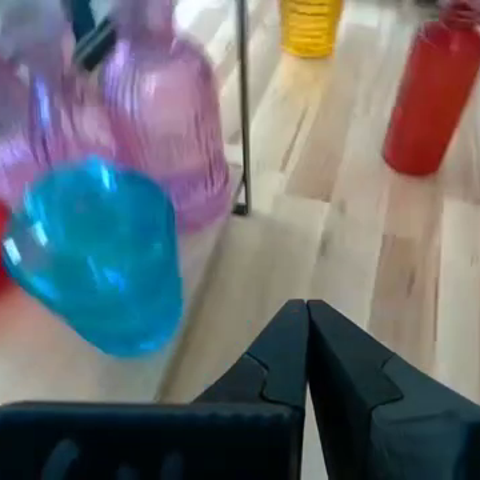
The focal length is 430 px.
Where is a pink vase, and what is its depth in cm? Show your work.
Pixel: (159, 94)
Edges: (113, 123), (217, 104)
Apparent size = √((217 − 113)² + (123 − 104)²) = 106 px
True size ≈ 5.2 cm
Distance from the camera = focal length × true size ÷ apparent size = 430 × 5.2 ÷ 106 = 21.1 cm
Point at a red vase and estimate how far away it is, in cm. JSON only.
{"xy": [452, 39], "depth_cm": 27.6}
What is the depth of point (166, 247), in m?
0.17
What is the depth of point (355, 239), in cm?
32.3
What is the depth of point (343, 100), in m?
0.42
